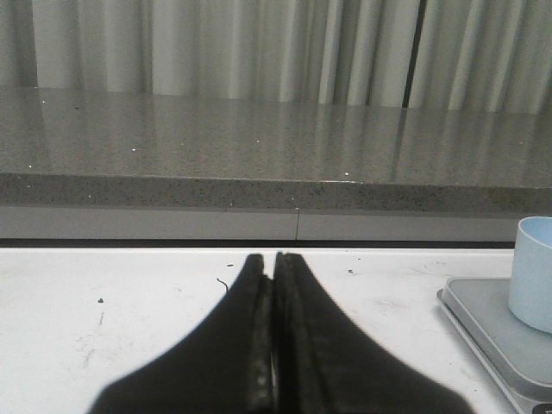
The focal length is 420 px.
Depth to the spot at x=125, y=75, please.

101.2 cm or so.

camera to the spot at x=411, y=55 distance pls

Approximately 108.8 cm.

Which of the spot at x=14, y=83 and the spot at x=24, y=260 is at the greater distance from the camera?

The farther one is the spot at x=14, y=83.

